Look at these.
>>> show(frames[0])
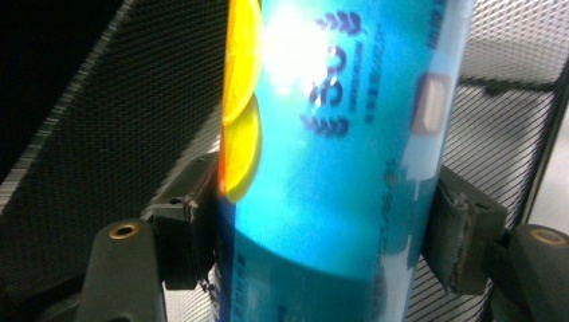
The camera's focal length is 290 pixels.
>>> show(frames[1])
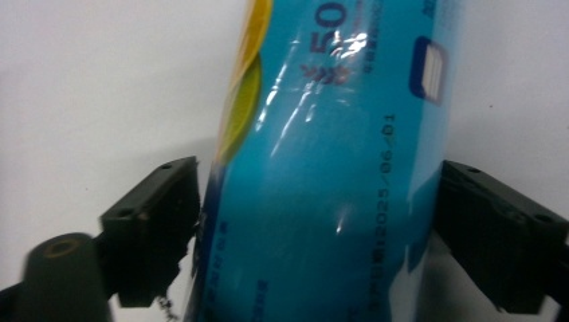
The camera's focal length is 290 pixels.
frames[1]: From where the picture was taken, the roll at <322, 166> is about 2.0 inches away.
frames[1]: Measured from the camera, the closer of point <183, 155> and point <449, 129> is point <449, 129>.
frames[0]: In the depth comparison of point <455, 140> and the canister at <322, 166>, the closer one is the canister at <322, 166>.
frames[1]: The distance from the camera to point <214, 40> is 5.4 inches.
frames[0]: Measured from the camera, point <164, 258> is 2.7 inches away.
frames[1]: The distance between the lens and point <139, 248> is 2.5 inches.
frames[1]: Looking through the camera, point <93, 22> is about 6.3 inches away.
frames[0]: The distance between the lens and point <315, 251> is 2.3 inches.
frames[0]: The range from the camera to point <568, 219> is 5.8 inches.
